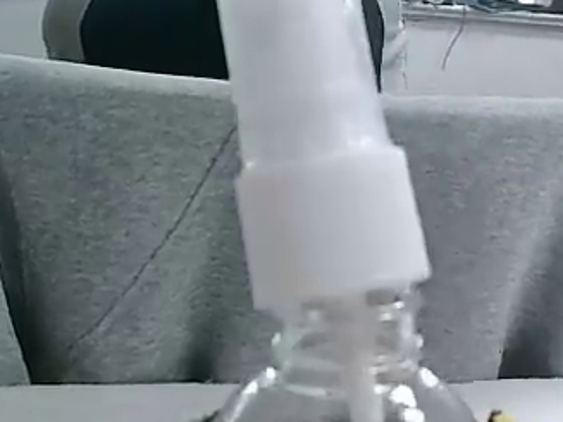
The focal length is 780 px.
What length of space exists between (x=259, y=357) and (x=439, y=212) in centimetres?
15.0

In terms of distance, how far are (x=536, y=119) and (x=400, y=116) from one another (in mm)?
87

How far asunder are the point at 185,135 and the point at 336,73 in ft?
1.122

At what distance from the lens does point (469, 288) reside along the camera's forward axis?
50.5cm

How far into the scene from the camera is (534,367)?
21.48 inches

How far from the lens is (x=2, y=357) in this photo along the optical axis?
497mm

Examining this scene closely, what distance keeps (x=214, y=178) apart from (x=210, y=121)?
3.4 centimetres

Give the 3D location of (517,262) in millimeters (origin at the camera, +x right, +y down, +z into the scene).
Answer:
(156, 34, 507)

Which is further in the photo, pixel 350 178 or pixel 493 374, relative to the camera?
pixel 493 374

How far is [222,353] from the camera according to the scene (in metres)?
0.509

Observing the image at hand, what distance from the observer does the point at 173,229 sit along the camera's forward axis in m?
0.478

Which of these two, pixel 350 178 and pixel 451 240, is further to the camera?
pixel 451 240

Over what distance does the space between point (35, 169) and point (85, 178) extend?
29mm

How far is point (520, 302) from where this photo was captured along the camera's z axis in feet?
1.721

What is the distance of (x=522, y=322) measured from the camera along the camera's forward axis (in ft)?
1.757

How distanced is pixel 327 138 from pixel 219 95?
0.338 metres

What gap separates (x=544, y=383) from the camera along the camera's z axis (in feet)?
1.705

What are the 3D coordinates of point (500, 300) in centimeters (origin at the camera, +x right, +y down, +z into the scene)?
(14.6, 6.0, 51.2)

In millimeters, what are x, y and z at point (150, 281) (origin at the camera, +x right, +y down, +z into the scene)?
(-82, 44, 489)

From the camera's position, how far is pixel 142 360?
50.5 cm

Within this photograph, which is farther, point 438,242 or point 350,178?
point 438,242
